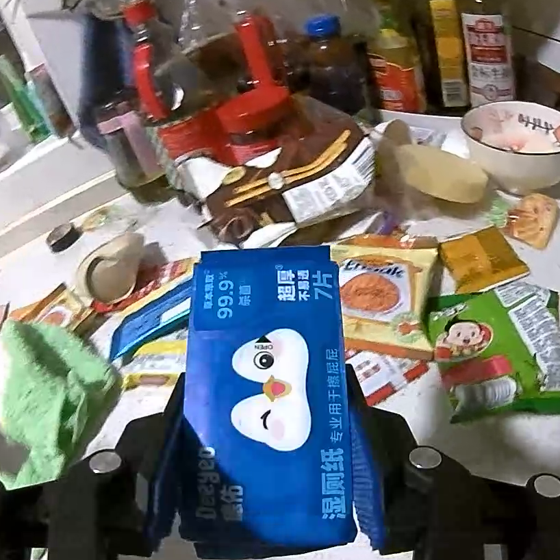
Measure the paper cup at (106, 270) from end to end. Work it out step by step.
Actual span ≈ 6.3 cm
Opposite edges: (100, 300), (114, 238)
Span in pixels = √((114 − 100)² + (300 − 238)²) = 64 px
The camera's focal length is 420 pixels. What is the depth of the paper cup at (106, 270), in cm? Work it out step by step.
Depth = focal length × actual span / span in pixels = 420 × 6.3 / 64 = 41.3 cm
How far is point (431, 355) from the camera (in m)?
0.260
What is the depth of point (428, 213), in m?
0.372
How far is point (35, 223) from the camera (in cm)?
60.5
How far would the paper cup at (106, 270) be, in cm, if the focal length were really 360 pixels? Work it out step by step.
Depth = focal length × actual span / span in pixels = 360 × 6.3 / 64 = 35.4 cm
